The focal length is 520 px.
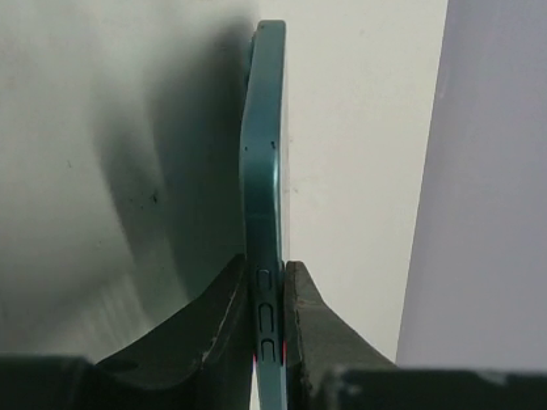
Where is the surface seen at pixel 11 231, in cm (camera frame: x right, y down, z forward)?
(-5.2, 0.5, 10.4)

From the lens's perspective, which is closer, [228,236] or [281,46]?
[281,46]

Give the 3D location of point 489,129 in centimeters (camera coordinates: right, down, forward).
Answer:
(16.8, -5.9, 39.4)

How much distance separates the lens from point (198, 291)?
17.3cm

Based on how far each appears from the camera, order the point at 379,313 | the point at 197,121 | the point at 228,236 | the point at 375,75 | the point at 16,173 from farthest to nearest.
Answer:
1. the point at 379,313
2. the point at 375,75
3. the point at 228,236
4. the point at 197,121
5. the point at 16,173

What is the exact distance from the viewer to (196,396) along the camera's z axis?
65mm

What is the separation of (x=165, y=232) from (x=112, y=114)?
0.04 meters

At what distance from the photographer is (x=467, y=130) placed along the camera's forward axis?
0.41 metres

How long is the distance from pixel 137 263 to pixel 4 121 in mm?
56

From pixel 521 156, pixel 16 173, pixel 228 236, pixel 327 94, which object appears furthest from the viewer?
pixel 521 156

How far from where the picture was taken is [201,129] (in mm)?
149

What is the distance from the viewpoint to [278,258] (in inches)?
4.77

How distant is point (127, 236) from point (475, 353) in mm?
523

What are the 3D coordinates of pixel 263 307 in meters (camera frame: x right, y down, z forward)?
(-0.003, 0.025, 0.127)

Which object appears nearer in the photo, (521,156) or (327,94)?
(327,94)

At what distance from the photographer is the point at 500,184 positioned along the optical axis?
1.371 ft

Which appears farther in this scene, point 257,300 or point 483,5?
point 483,5

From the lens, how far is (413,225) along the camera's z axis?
480 mm

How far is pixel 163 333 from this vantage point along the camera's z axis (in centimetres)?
9.1

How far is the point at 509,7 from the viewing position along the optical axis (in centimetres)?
33.5

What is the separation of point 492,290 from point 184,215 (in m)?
0.42

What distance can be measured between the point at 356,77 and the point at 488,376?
0.23m

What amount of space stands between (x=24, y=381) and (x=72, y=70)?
0.09 meters
